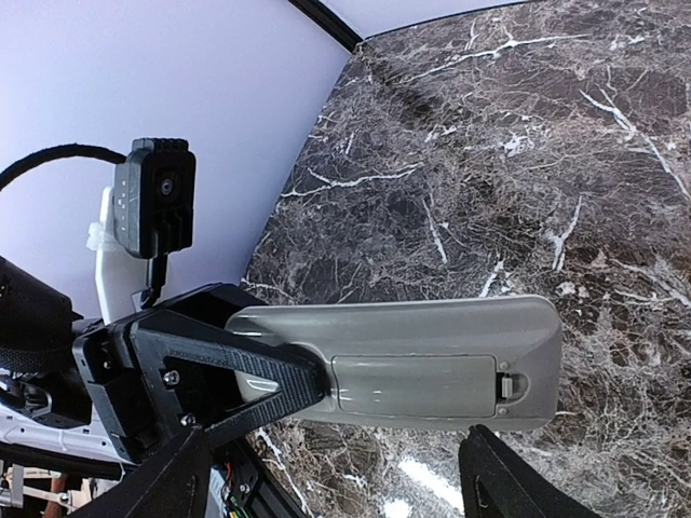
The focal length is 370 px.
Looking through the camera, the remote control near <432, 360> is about 0.112 meters away.
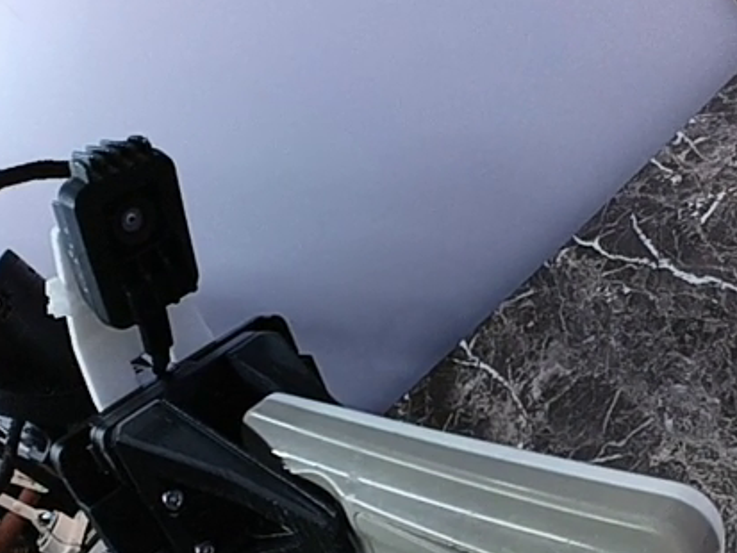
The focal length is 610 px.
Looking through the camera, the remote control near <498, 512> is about 0.103 meters away.
